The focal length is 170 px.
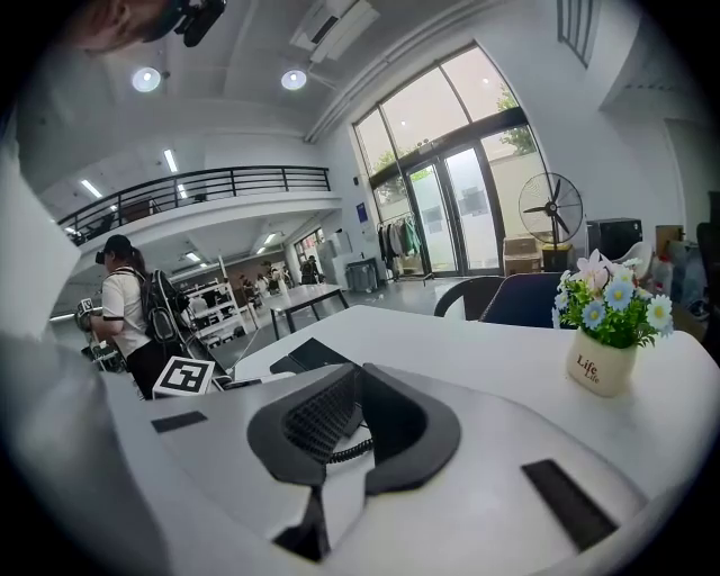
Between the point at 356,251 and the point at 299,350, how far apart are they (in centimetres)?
450.3

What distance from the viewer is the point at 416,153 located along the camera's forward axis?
2.88 m

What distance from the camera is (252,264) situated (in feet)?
17.16

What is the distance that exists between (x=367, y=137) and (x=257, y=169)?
114.13 inches

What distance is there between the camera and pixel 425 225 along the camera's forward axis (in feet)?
11.15

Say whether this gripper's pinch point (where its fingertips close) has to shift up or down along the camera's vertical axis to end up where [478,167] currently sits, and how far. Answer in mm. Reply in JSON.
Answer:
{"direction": "up", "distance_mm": 2076}

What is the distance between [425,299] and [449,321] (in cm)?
235.9

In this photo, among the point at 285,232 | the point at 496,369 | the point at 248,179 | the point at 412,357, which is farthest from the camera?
the point at 285,232

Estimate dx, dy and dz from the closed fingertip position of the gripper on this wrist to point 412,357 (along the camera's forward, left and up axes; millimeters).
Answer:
(256, -126, -120)

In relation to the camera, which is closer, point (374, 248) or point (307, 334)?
point (307, 334)

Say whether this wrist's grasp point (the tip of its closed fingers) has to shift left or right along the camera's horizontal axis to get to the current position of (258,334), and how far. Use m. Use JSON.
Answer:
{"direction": "left", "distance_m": 2.096}

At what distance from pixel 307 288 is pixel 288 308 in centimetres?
68.8

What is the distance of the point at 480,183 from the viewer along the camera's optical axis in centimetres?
237.9

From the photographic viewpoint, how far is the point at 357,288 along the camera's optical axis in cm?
436.5

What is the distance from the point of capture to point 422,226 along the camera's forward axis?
3454mm

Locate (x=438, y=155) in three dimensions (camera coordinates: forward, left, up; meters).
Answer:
(2.666, -1.496, 2.435)

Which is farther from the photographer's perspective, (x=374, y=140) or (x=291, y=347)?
(x=374, y=140)

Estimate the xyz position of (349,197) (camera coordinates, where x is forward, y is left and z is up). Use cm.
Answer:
(426.6, 30.3, 226.4)

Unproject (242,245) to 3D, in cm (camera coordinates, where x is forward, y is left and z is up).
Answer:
(500.7, 399.3, 122.1)

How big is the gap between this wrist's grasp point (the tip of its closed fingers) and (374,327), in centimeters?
46.6

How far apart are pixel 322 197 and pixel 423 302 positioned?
11.862 ft

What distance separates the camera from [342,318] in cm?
71.0

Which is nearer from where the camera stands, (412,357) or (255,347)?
(412,357)

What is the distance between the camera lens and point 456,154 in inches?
97.24

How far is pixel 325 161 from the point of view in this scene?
4.47 m

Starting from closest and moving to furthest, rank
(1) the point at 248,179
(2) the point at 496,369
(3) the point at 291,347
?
(2) the point at 496,369 < (3) the point at 291,347 < (1) the point at 248,179

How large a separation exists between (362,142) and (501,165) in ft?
11.04
